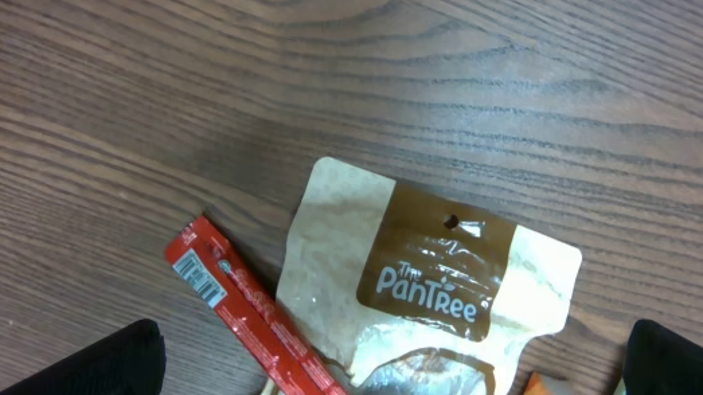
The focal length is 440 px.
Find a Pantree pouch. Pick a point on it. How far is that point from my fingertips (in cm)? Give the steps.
Where the fingertips would meet: at (382, 345), depth ≈ 9.5 cm
Pantree pouch: at (422, 285), depth ≈ 22.0 cm
Forward = object depth − fingertip depth = 22.0 − 9.5 = 12.5 cm
Right of the fingertips ≈ 1.9 cm
Down from the fingertips ≈ 1.4 cm
Total distance = √(forward² + right² + down²) = √(12.5² + 1.9² + 1.4²) = 12.7 cm
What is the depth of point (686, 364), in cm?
7.3
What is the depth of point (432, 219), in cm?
22.6
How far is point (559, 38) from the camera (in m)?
0.224
